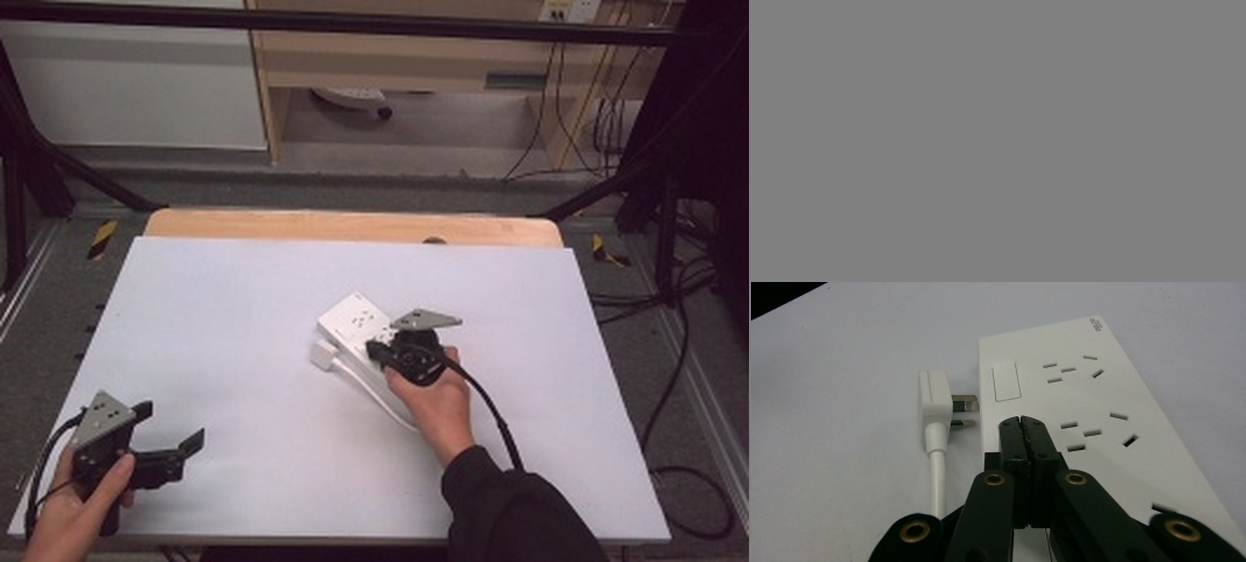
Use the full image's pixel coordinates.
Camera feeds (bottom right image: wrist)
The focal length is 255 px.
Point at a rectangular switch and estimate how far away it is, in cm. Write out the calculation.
Pixel: (1004, 380)
Edges: (994, 382), (1017, 379)
Size in pixels = sqrt((1017 - 994)^2 + (382 - 379)^2) = 23 px
True size: about 1.3 cm
Distance = focal length * true size / size in pixels = 255 * 1.3 / 23 = 14.4 cm
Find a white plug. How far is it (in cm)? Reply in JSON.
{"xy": [933, 406], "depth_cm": 13.2}
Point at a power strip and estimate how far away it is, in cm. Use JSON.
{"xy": [1078, 393], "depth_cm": 13.0}
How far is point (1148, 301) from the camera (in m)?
0.21
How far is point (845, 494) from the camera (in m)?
0.15
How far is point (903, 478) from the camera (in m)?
0.15
